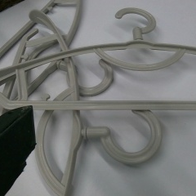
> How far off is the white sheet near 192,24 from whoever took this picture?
Depth: 11.6 inches.
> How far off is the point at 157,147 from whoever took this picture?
Depth: 7.0 inches.
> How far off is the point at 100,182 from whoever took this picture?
Depth: 7.1 inches.
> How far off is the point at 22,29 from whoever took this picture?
Depth: 12.3 inches.
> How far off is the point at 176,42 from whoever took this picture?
Depth: 10.8 inches.
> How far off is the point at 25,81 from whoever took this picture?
Depth: 8.6 inches.
